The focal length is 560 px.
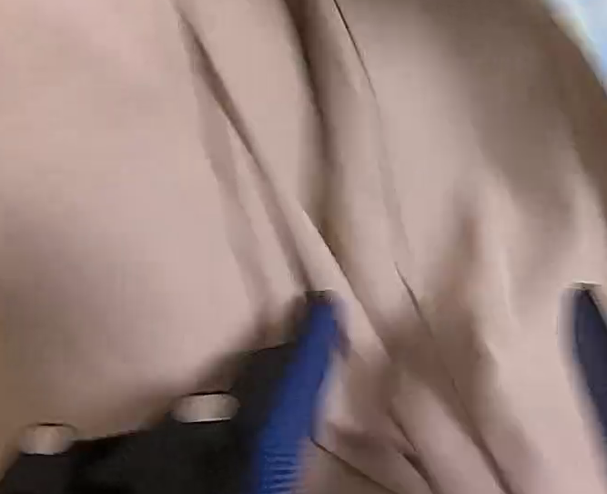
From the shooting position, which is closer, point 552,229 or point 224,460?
point 224,460

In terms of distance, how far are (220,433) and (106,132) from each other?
0.295 feet

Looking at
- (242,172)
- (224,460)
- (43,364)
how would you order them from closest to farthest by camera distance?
(224,460) → (43,364) → (242,172)

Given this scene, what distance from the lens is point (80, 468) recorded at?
0.267 feet

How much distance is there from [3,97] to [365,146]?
0.105 meters

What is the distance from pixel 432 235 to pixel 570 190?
5.0cm

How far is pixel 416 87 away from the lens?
0.545 ft

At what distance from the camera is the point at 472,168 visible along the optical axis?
166mm

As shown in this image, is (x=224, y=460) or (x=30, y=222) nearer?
(x=224, y=460)

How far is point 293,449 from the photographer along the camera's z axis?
0.314 feet

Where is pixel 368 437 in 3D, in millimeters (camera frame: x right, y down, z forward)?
(16, 54, 152)

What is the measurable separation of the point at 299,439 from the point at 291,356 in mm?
16

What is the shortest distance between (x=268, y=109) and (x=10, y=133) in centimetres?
7.4

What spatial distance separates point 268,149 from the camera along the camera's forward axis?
156 millimetres

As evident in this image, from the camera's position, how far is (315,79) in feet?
0.537

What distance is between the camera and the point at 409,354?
160 millimetres

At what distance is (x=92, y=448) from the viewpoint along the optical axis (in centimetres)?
8.5

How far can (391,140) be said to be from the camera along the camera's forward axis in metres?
0.165

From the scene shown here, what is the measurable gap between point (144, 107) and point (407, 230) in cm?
8.3

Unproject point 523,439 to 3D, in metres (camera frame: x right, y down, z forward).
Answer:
(0.066, 0.064, 0.164)

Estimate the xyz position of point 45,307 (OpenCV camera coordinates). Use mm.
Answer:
(-65, 17, 129)

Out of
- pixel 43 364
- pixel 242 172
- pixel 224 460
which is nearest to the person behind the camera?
pixel 224 460
